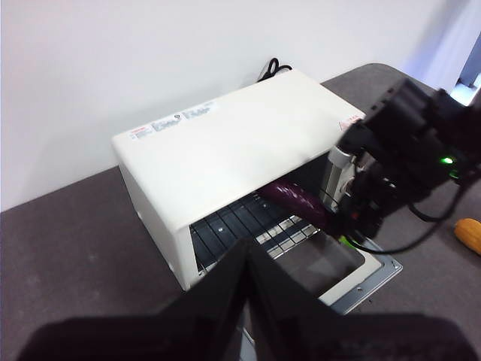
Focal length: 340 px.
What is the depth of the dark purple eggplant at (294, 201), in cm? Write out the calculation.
Actual span ≈ 3.8 cm
Edge pixels: (290, 210), (302, 188)
Span in the image = √((302 − 290)² + (210 − 188)²) = 25 px
Depth = focal length × actual span ÷ span in the image = 340 × 3.8 ÷ 25 = 51.7 cm
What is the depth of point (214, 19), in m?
0.682
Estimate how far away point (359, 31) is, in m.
0.951
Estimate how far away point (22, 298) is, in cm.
55.2
